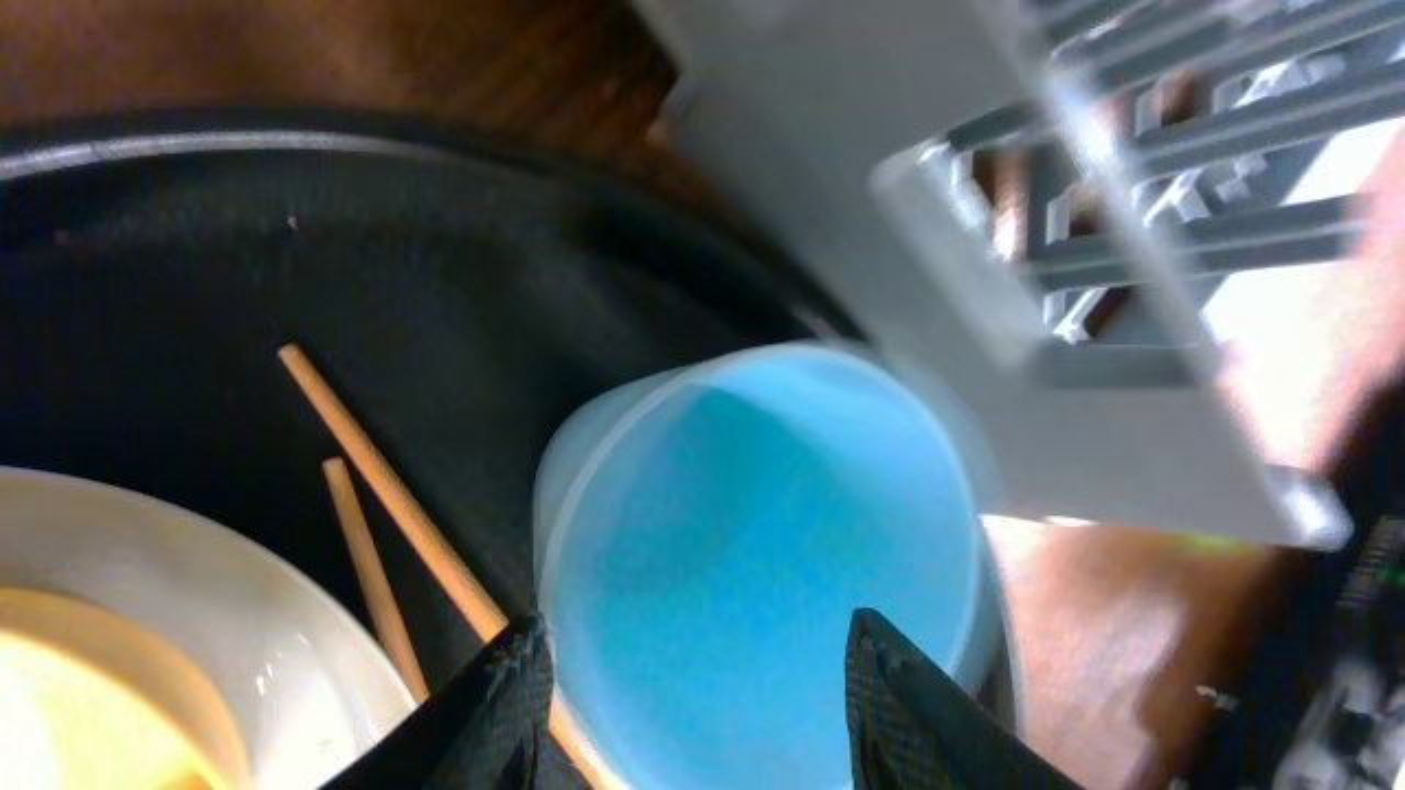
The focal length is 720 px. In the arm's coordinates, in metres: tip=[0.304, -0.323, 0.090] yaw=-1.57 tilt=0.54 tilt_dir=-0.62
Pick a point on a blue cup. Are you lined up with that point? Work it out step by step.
Blue cup: at (714, 633)
Where the gripper would land: (576, 514)
Error right in the picture ~ 0.021 m
Error up in the picture ~ -0.017 m
Picture right, in the arm's axes = (cos(yaw), sin(yaw)) = (cos(-1.57), sin(-1.57)) = (0.001, -1.000)
Picture up, in the arm's axes = (-sin(yaw), cos(yaw)) = (1.000, 0.001)
Move = error right * picture right + error up * picture up = 0.021 * (0.001, -1.000) + (-0.017) * (1.000, 0.001) = (-0.017, -0.021) m
Target = tip + move = (0.304, -0.323) + (-0.017, -0.021) = (0.287, -0.344) m
Length of the move = sqrt((-0.017)**2 + (-0.021)**2) = 0.027 m
Lined up (within 0.02 m)? 0.027 >= 0.02, so no
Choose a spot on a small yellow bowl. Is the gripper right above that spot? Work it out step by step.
Small yellow bowl: at (115, 712)
Where the gripper would land: (576, 514)
Error right in the picture ~ -0.100 m
Error up in the picture ~ -0.037 m
Picture right, in the arm's axes = (cos(yaw), sin(yaw)) = (cos(-1.57), sin(-1.57)) = (0.001, -1.000)
Picture up, in the arm's axes = (-sin(yaw), cos(yaw)) = (1.000, 0.001)
Move = error right * picture right + error up * picture up = -0.100 * (0.001, -1.000) + (-0.037) * (1.000, 0.001) = (-0.037, 0.100) m
Target = tip + move = (0.304, -0.323) + (-0.037, 0.100) = (0.267, -0.223) m
Length of the move = sqrt((-0.037)**2 + 0.100**2) = 0.107 m
Lined up (within 0.02 m)? 0.107 >= 0.02, so no
